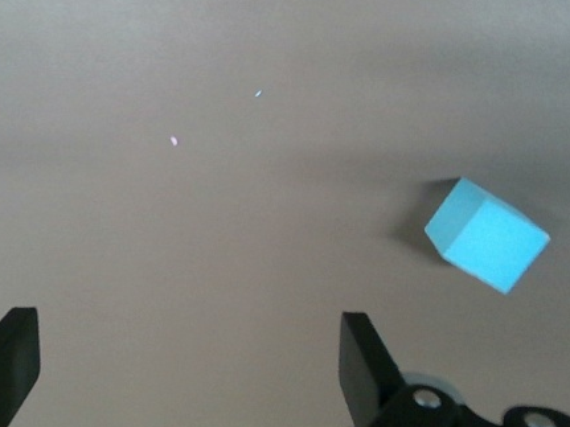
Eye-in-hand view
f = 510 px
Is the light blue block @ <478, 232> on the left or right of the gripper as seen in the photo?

right

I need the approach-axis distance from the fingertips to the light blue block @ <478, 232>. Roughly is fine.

0.24 m

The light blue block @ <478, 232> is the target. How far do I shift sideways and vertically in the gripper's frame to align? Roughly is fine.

right 0.21 m / down 0.03 m

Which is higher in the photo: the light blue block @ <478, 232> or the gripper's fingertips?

the light blue block @ <478, 232>

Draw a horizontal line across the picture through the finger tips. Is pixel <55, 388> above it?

no

